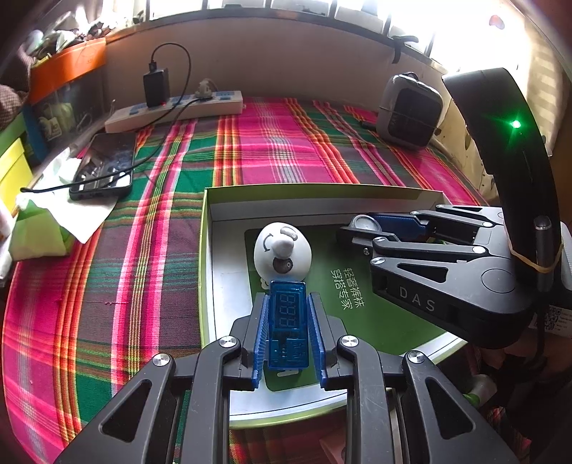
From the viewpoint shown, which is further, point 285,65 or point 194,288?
point 285,65

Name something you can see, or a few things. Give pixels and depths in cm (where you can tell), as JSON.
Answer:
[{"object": "plaid cloth", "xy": [279, 150], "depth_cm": 25.0}, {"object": "black phone", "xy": [105, 168], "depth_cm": 17.3}, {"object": "translucent blue USB meter", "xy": [288, 321], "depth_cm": 11.7}, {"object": "shallow green-rimmed box", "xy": [209, 228]}]

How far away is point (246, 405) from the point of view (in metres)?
0.096

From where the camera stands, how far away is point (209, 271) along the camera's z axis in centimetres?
13.3

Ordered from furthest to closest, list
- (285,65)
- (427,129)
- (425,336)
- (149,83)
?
(285,65) → (427,129) → (149,83) → (425,336)

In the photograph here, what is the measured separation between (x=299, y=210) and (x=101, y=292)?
0.566 feet

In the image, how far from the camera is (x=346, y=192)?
0.174 m

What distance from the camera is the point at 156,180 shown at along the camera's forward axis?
7.69 inches

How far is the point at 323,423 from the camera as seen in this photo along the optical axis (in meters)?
0.096

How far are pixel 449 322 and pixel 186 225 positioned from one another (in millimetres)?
183

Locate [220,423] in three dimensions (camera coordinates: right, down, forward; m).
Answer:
(-0.018, 0.049, 0.043)

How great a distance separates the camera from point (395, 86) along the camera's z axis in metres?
0.261

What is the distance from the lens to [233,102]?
30.0 centimetres

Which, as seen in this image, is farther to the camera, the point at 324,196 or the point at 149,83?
the point at 149,83

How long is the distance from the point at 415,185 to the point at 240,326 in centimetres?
29.2

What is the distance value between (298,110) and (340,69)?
18.1cm

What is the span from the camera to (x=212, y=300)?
0.423 ft

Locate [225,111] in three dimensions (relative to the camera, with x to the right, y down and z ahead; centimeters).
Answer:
(-9.8, -21.6, 30.6)
